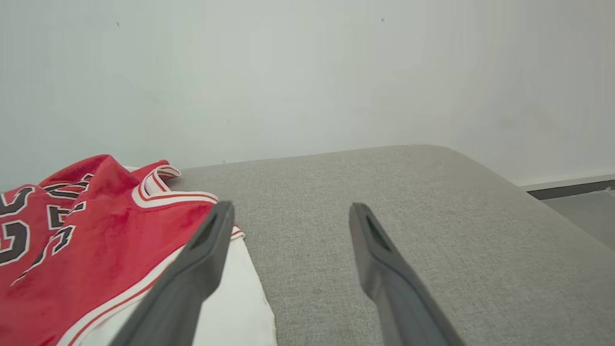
point (552,228) z distance from camera - 28.9cm
point (609,120) distance to camera - 82.5cm
point (44,140)-point (549,330) closer to camera - point (549,330)
